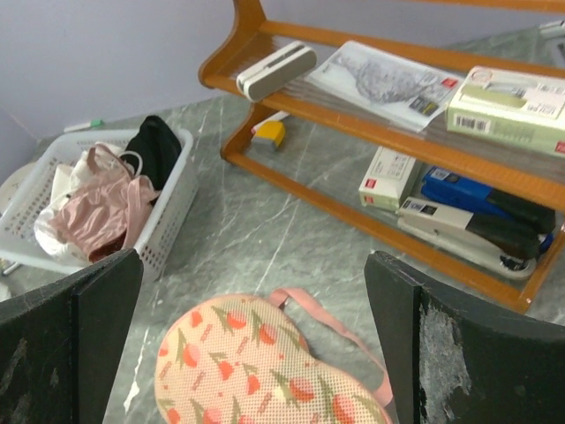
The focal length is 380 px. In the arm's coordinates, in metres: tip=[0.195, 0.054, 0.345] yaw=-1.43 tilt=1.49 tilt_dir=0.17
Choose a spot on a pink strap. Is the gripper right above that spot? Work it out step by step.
Pink strap: at (282, 293)
Going straight down, the gripper lands at: (364, 389)
Gap right in the picture: about -0.096 m
Gap up in the picture: about 0.132 m
Picture right, in the arm's axes = (cos(yaw), sin(yaw)) = (cos(-1.43), sin(-1.43)) = (0.140, -0.990)
Picture up, in the arm's axes = (-sin(yaw), cos(yaw)) = (0.990, 0.140)
Move = gap right * picture right + gap up * picture up = -0.096 * (0.140, -0.990) + 0.132 * (0.990, 0.140) = (0.117, 0.114) m
Goal = tip + move = (0.195, 0.054) + (0.117, 0.114) = (0.312, 0.168) m
Length of the move = sqrt(0.117^2 + 0.114^2) = 0.163 m
Lined up (within 0.02 m)? 0.163 >= 0.02, so no
